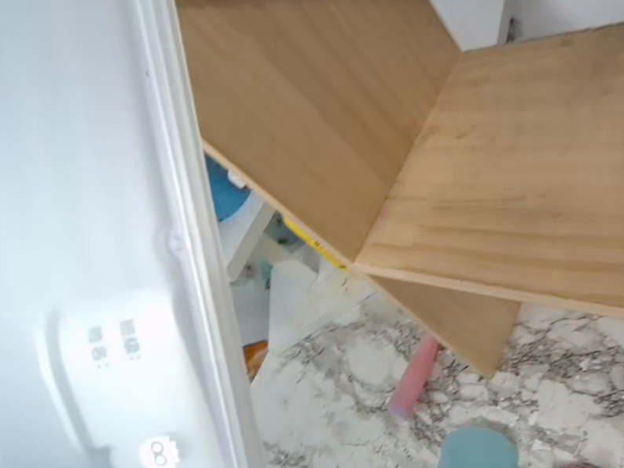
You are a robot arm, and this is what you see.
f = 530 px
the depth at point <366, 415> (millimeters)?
593 millimeters.
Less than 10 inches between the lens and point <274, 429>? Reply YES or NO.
NO.
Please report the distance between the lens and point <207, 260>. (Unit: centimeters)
16 centimeters.
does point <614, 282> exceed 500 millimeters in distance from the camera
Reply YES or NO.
NO.
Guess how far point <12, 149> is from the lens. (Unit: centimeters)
17 centimeters.
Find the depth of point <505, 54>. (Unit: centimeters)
40 centimeters.
